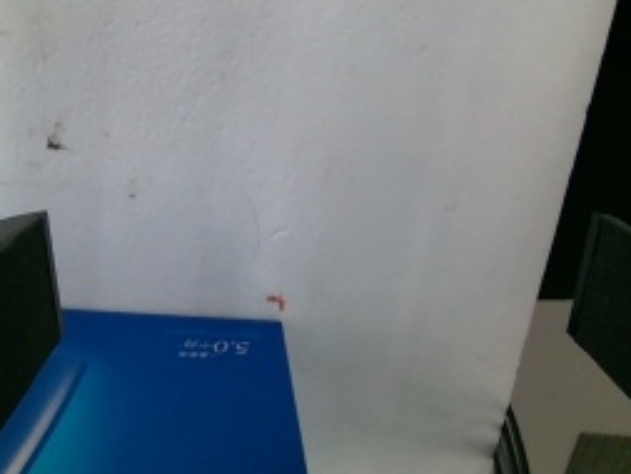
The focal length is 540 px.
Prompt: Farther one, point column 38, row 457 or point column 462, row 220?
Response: point column 462, row 220

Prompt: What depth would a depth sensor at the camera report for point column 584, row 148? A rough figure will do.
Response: 374 mm

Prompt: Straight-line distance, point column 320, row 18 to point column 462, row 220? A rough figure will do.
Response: 124 mm

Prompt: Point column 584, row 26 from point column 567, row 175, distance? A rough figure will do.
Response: 72 mm

